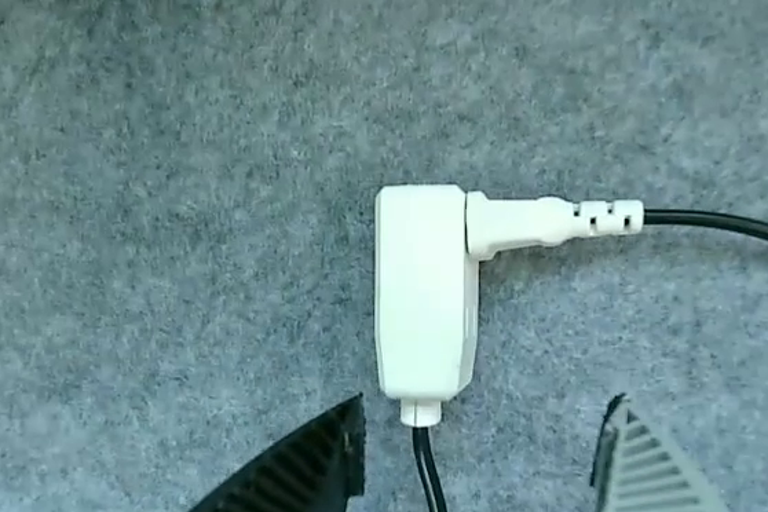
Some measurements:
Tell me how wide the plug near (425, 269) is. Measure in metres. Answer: 0.023 meters.
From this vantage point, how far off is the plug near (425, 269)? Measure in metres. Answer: 0.138 meters.
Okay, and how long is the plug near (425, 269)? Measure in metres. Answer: 0.054 meters.
